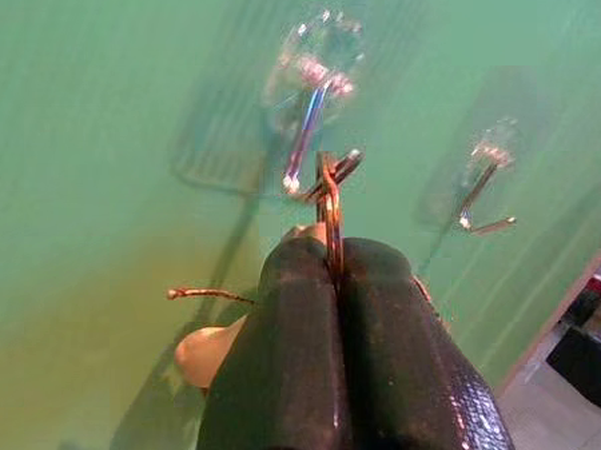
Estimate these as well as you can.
Q: Who is nearer to the camera, the surface at (259, 195) or the surface at (311, 261)?
A: surface at (311, 261)
Q: Along the viewing direction, how far away is the surface at (253, 23)? (Unit: mm)
A: 92
Q: Is the surface at (120, 399) less than 200 millimeters out from the lens?
A: Yes
Q: depth of the surface at (497, 51)
(Unit: mm)
A: 140
Q: Kindly provide the distance between the surface at (301, 118) and the surface at (311, 261). (Unit: mm)
A: 32
